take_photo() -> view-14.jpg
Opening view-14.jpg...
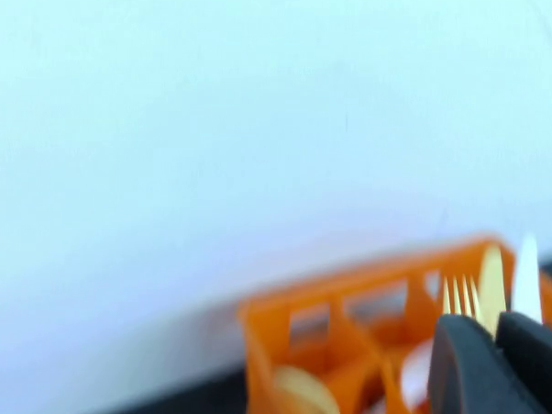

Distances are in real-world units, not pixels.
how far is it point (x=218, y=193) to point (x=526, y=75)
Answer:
approximately 10.2 inches
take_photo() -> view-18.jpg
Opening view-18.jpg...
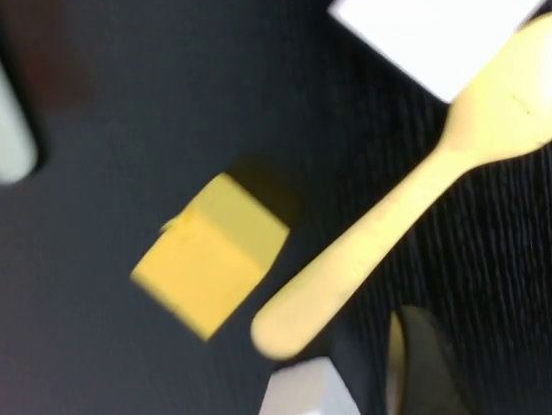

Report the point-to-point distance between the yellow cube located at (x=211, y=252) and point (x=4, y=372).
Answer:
approximately 5.7 inches
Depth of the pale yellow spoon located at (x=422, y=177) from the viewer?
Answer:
approximately 8.2 inches
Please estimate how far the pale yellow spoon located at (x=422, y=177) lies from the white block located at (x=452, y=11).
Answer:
approximately 2.2 inches
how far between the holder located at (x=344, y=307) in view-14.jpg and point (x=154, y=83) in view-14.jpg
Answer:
approximately 7.9 inches
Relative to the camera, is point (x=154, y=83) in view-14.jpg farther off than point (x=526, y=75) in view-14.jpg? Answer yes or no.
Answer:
no
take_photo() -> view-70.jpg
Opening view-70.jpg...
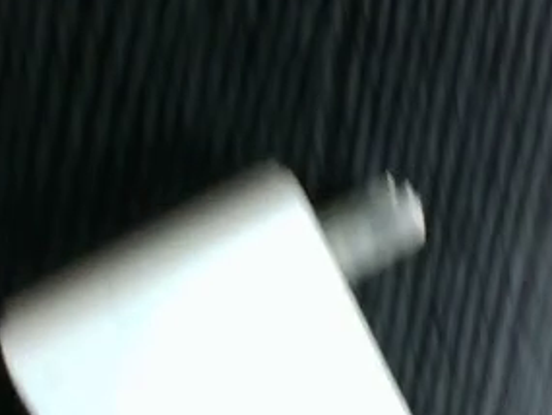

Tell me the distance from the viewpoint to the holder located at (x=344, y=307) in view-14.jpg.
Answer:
approximately 15.6 inches
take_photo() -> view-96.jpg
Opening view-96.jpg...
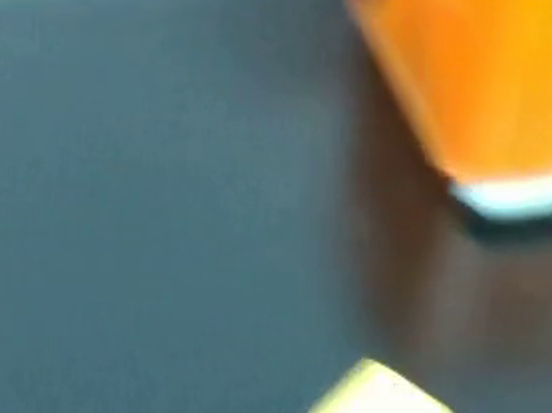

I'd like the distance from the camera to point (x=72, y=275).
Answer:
approximately 18.1 inches
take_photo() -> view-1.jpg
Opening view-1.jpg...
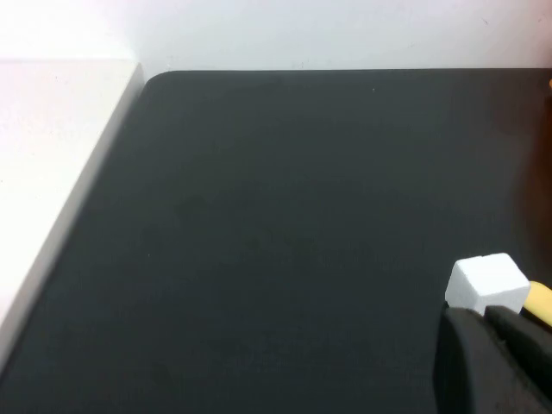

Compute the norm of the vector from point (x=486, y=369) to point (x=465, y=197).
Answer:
approximately 13.2 inches
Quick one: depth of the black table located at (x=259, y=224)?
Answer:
approximately 15.0 inches
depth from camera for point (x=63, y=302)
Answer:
approximately 13.0 inches
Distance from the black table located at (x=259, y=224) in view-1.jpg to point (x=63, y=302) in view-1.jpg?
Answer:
approximately 5.5 inches
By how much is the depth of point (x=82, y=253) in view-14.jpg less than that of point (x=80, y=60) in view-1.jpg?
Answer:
9.5 inches
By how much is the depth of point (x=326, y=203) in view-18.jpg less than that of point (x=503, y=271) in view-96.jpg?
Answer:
10.4 inches
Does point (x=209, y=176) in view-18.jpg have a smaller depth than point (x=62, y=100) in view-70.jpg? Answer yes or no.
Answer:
no
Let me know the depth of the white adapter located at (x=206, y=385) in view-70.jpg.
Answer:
approximately 7.0 inches
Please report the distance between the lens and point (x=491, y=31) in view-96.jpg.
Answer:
approximately 18.7 inches
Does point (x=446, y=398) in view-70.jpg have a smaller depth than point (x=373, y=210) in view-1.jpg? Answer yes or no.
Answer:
yes
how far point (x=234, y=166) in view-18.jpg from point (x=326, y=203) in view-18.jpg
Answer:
approximately 1.5 inches
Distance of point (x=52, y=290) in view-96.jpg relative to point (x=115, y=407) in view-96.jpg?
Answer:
approximately 2.4 inches
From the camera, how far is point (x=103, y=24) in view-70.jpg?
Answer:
approximately 7.7 inches
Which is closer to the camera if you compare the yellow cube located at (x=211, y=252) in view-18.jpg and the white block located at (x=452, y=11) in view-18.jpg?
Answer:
the white block
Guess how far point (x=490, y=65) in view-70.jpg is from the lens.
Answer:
approximately 8.1 inches
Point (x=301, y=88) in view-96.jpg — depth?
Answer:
approximately 22.2 inches
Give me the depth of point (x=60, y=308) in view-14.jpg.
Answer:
approximately 14.5 inches
